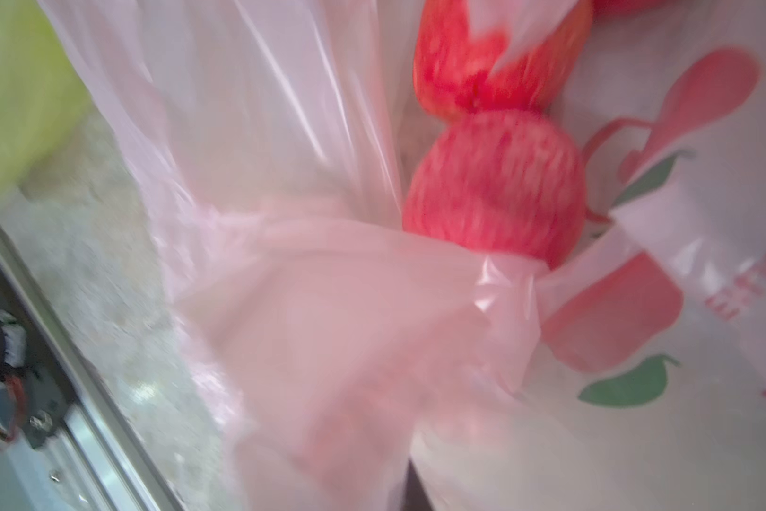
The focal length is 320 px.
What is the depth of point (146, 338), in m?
0.278
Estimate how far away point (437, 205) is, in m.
0.134
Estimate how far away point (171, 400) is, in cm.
26.6
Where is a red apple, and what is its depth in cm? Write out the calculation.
Position in the image: (458, 86)
Edge pixels: (416, 43), (573, 65)
Span in pixels = √((573 − 416)² + (65 − 43)²) = 159 px
True span ≈ 6.4 cm
Distance from the camera = focal length × true span / span in pixels = 320 × 6.4 / 159 = 12.9 cm
